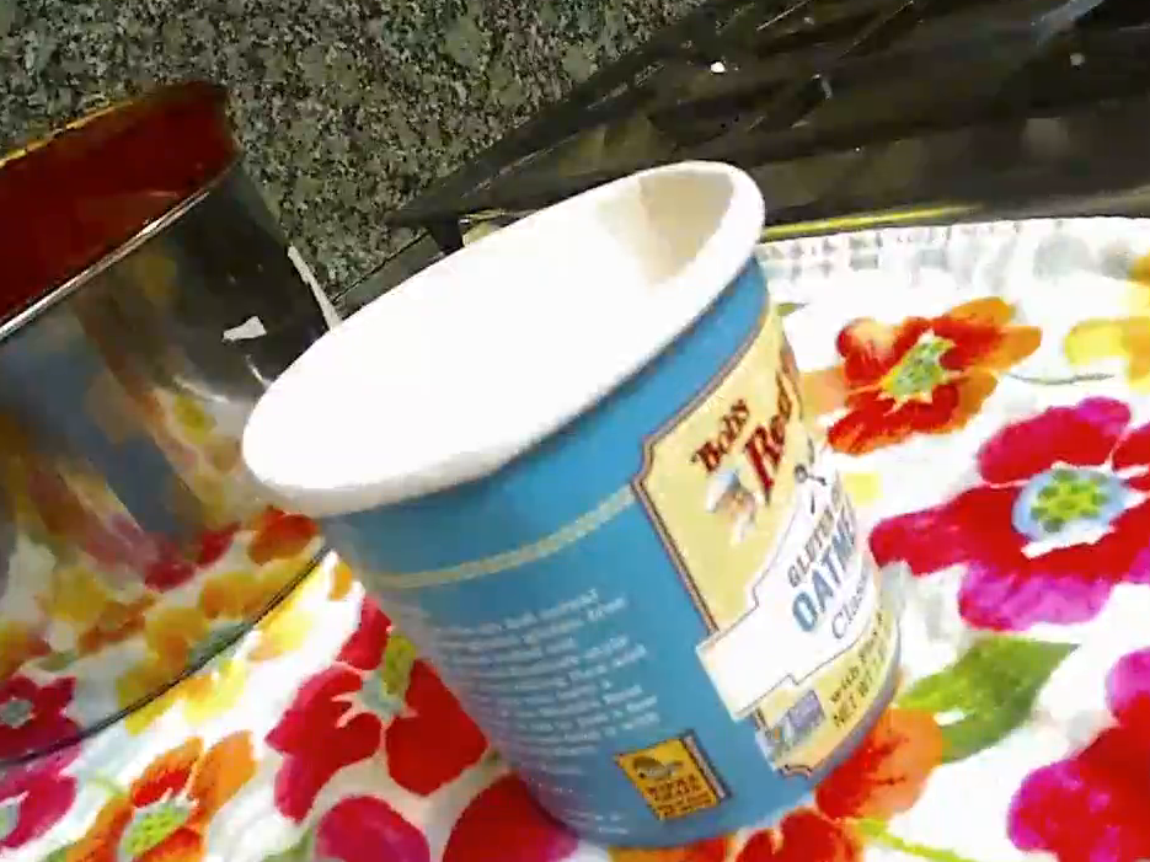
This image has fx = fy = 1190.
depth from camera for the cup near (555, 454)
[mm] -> ~146 mm
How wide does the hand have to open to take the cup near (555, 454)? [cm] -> ~6.8 cm
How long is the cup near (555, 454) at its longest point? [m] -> ~0.111 m
